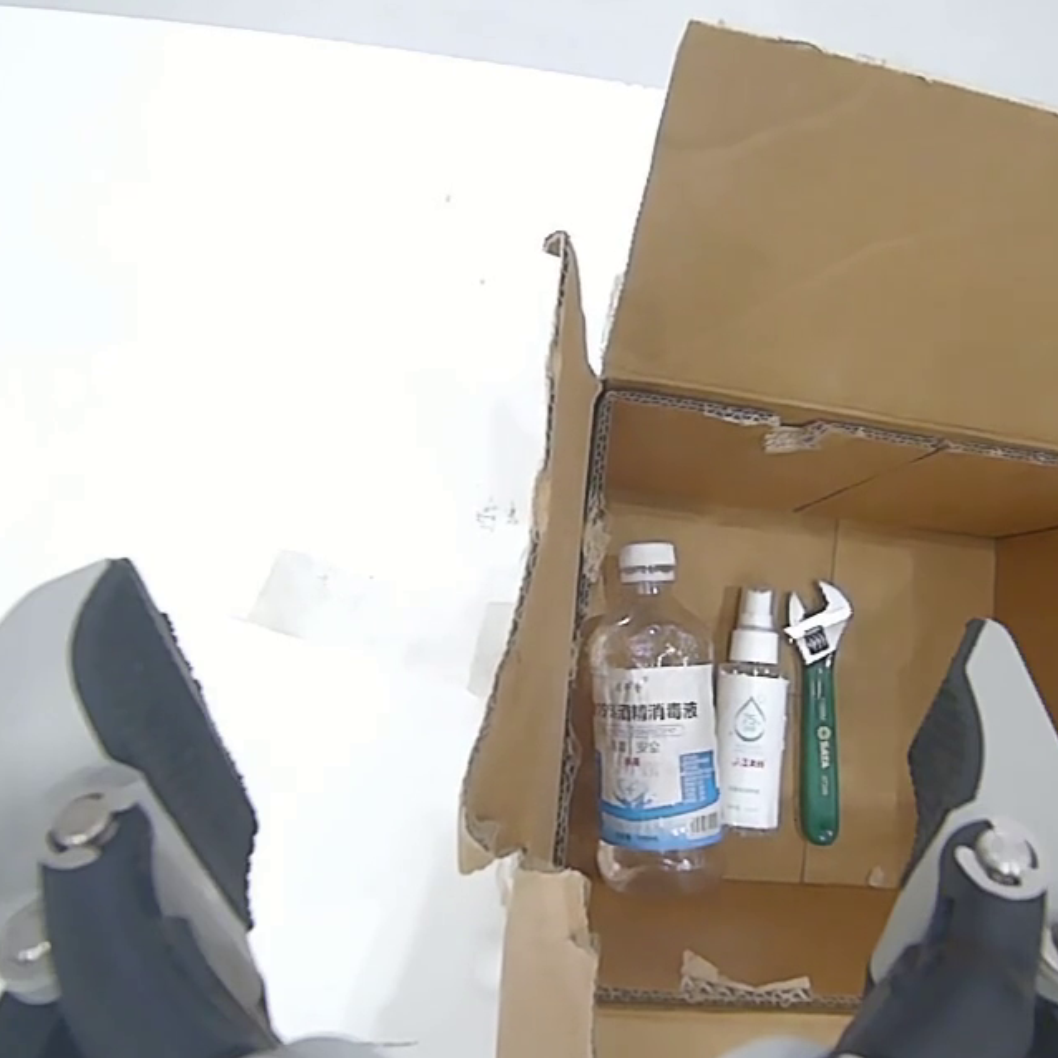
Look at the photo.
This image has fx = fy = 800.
Q: Judging by the image, how wide do you think the white label at pixel <659, 790> is? Reply in plain English.
A: For the white label at pixel <659, 790>, the width is 5.8 centimetres.
Q: Judging by the image, how wide do you think the bottle at pixel <650, 655> is? Reply in plain English.
A: For the bottle at pixel <650, 655>, the width is 5.9 centimetres.
Q: Estimate the distance between the camera and the white label at pixel <659, 790>. Reply in plain English.
A: In camera coordinates, the white label at pixel <659, 790> has a depth of 39.0 centimetres.
Q: What depth does the camera see the bottle at pixel <650, 655> at? Reply in plain English.
A: The bottle at pixel <650, 655> sits 40.2 centimetres from the camera.
